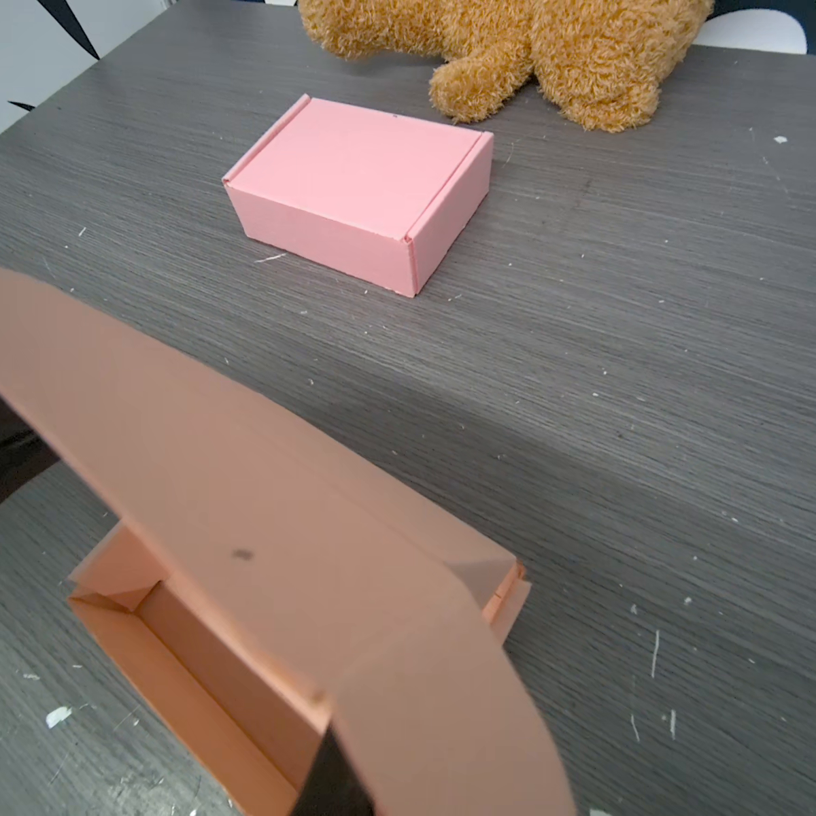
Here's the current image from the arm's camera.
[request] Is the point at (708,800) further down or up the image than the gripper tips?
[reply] Down
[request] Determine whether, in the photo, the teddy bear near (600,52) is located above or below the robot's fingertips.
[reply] Above
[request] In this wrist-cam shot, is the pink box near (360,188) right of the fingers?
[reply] No
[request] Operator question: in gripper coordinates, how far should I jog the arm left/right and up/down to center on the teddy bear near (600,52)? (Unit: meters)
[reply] 0.142 meters to the right; 0.151 meters up
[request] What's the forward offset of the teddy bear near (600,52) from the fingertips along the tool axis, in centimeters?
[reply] About 31.3 centimeters
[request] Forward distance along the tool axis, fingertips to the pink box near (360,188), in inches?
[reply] About 10.0 inches
